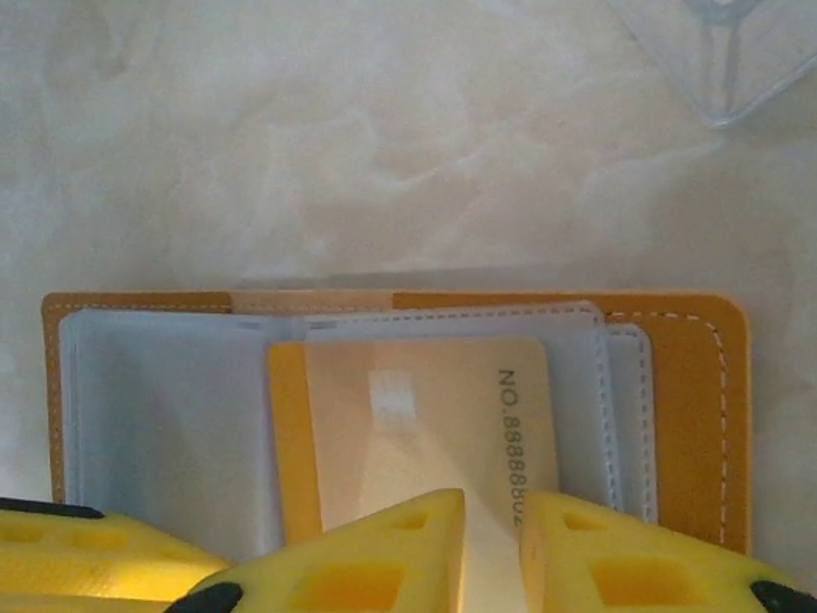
(1) The flat orange card holder @ x=694, y=407, left of the hand or right of it?
Solution: Hmm, right.
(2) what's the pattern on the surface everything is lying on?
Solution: Cream marble-like veining
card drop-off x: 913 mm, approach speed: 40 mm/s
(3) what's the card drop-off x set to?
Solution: The card drop-off x is 913 mm.
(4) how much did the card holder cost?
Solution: Can't tell its price from the photo.
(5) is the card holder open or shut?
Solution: It's lying open, with its clear sleeves showing.
